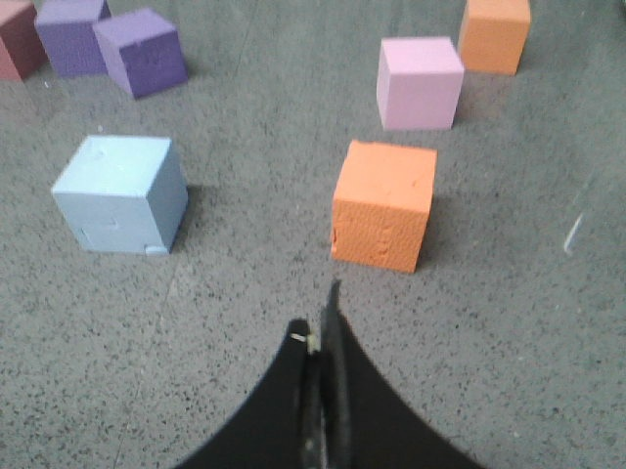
Quick one: fingertip distance to the red-pink cube at 421,68, in centimetres? Format: JSON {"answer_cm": 34.0}
To get my fingers lined up with the orange cube at 383,192, which way and how far do I move sideways, in centimetres? Format: JSON Use signs: + is left. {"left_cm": -4.1}
fingertips to the orange cube at 383,192, forward component along the gripper's pointing direction only, in centimetres? Format: JSON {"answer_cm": 18.8}
